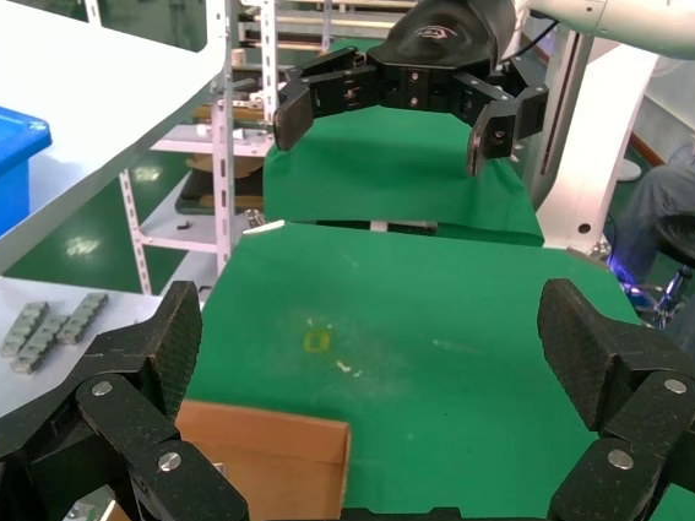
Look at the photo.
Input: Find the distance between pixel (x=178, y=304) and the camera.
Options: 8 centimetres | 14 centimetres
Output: 14 centimetres
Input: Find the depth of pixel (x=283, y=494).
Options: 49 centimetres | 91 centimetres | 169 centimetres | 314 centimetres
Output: 49 centimetres
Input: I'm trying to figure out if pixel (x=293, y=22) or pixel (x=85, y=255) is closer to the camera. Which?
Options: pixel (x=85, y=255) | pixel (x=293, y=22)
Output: pixel (x=85, y=255)
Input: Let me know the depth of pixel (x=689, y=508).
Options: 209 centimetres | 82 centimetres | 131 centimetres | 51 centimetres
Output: 51 centimetres
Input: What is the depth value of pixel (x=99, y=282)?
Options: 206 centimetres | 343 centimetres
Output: 206 centimetres
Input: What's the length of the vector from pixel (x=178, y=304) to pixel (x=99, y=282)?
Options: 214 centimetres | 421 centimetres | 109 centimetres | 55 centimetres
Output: 214 centimetres
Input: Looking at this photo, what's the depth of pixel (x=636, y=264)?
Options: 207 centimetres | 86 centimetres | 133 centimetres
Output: 207 centimetres
